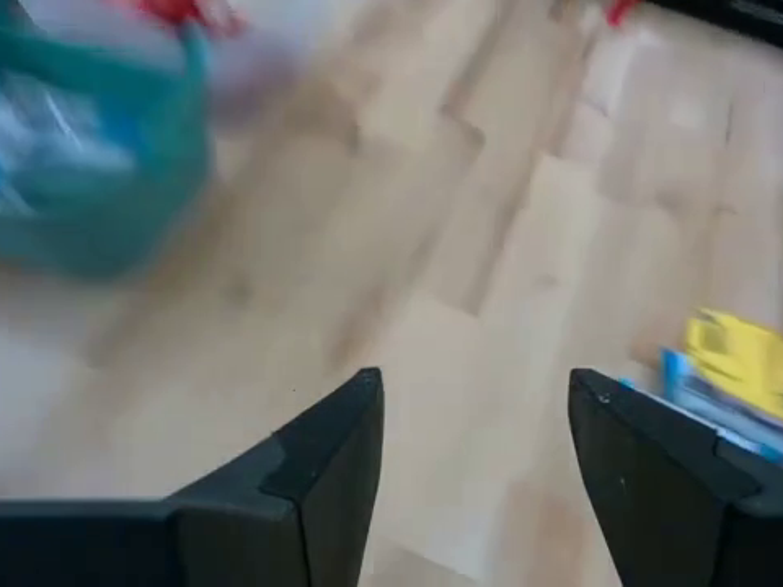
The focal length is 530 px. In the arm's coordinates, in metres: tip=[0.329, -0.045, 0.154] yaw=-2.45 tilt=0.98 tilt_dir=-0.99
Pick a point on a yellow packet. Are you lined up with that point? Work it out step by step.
Yellow packet: at (752, 374)
Where the gripper would land if lowered vertically: (400, 543)
Offset right in the picture ≈ 0.193 m
Offset up in the picture ≈ 0.088 m
Picture right, in the arm's axes = (cos(yaw), sin(yaw)) = (cos(-2.45), sin(-2.45)) = (-0.770, -0.638)
Picture up, in the arm's axes = (-sin(yaw), cos(yaw)) = (0.638, -0.770)
Move = offset right × picture right + offset up × picture up = 0.193 × (-0.770, -0.638) + 0.088 × (0.638, -0.770) = (-0.092, -0.191) m
Goal = tip + move = (0.329, -0.045) + (-0.092, -0.191) = (0.237, -0.236) m
Length of the move = √((-0.092)² + (-0.191)²) = 0.212 m
Lined up (within 0.02 m)? 0.212 ≥ 0.02, so no
